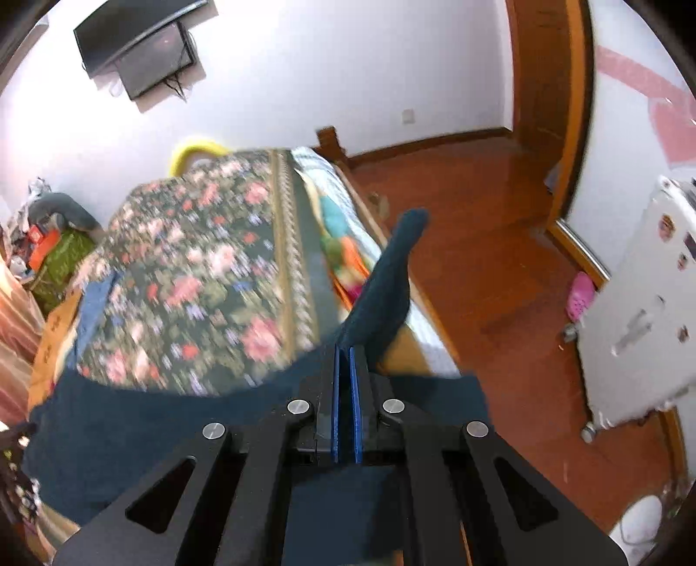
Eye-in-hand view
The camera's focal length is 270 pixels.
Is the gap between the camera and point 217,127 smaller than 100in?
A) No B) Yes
B) Yes

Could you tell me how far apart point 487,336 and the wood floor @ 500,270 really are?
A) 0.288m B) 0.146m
A) 0.288m

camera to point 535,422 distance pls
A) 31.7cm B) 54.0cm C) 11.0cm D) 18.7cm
B) 54.0cm

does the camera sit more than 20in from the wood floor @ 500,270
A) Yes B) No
A) Yes

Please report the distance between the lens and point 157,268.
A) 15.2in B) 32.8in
A) 15.2in

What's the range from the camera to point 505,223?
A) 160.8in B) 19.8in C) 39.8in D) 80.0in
C) 39.8in

